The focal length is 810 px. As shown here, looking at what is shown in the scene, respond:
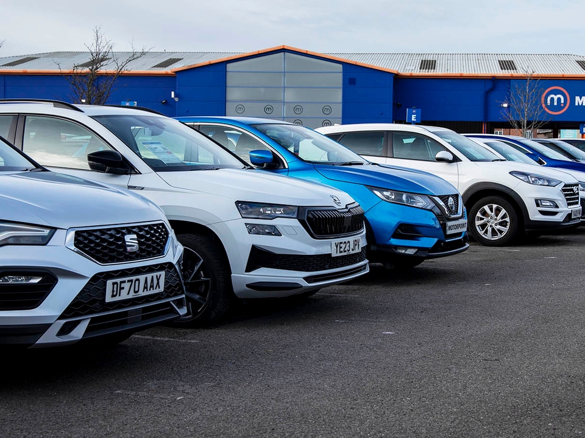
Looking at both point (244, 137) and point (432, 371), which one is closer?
point (432, 371)

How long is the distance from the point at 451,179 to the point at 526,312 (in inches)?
199

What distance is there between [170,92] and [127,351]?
44150 mm

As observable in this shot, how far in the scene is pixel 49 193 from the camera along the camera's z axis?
14.4 ft

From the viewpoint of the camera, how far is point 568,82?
4732 cm

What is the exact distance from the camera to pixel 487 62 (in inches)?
2047

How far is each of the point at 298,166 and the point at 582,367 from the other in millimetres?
3924

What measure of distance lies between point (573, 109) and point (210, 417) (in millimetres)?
47411

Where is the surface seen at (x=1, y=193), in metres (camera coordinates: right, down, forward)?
(-1.50, -0.13, 4.22)

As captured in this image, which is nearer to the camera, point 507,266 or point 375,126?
point 507,266

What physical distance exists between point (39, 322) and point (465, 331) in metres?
3.09

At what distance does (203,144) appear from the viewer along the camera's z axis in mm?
7008

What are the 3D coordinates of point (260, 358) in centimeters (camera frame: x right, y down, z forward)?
(-20, 88, 507)

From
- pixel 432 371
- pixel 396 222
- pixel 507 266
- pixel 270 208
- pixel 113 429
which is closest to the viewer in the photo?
pixel 113 429

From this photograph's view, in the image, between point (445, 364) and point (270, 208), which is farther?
point (270, 208)

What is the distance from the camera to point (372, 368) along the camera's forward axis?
15.7 feet

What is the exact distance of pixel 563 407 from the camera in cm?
400

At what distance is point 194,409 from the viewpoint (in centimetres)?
403

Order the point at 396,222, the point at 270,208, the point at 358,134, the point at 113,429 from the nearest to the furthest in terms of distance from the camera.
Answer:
the point at 113,429
the point at 270,208
the point at 396,222
the point at 358,134

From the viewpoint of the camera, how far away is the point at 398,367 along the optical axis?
190 inches

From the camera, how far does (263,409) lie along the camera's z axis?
4034mm

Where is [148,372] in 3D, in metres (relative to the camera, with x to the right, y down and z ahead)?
(-0.84, 0.90, 4.76)

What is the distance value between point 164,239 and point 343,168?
3.78m
